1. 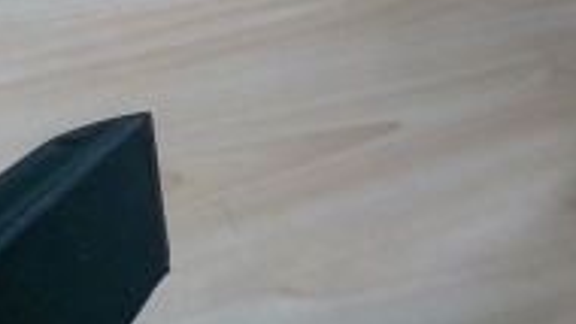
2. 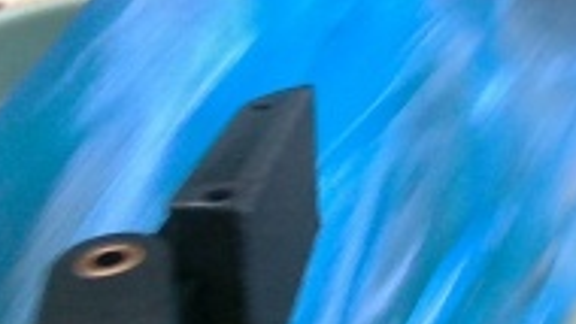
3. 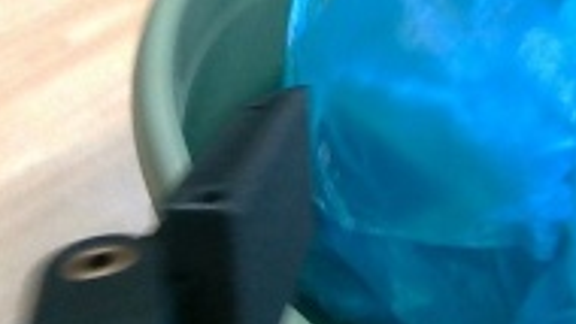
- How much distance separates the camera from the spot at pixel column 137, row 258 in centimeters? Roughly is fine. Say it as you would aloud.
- Seven centimetres
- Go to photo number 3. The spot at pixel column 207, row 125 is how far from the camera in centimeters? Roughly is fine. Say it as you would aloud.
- Twenty-three centimetres
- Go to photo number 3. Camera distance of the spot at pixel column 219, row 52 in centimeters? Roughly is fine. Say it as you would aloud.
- Twenty-two centimetres
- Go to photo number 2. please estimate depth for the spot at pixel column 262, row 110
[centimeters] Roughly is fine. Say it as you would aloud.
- Ten centimetres
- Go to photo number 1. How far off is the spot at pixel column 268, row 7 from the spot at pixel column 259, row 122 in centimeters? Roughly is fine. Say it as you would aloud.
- Seven centimetres
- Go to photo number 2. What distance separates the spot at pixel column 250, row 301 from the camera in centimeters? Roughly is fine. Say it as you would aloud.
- Eight centimetres
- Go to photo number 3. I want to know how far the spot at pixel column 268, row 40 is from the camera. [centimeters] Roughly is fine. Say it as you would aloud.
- Twenty-five centimetres
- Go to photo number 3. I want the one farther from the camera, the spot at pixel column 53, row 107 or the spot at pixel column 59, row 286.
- The spot at pixel column 53, row 107
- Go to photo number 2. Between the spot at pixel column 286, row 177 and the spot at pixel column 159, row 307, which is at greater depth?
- The spot at pixel column 286, row 177
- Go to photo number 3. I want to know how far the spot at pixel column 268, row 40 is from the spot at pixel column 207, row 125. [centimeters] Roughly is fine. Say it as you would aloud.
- Four centimetres
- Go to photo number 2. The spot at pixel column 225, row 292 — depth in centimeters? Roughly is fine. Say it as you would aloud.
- Eight centimetres
